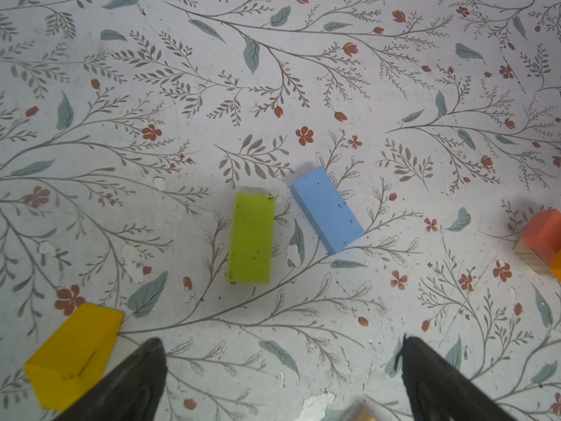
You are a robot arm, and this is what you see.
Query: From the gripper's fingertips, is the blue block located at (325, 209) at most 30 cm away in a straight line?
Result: Yes
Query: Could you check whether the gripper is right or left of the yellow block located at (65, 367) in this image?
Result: Right
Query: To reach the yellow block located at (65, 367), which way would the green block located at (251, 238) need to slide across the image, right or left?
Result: Left
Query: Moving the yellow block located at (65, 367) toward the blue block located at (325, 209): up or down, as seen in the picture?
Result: Up
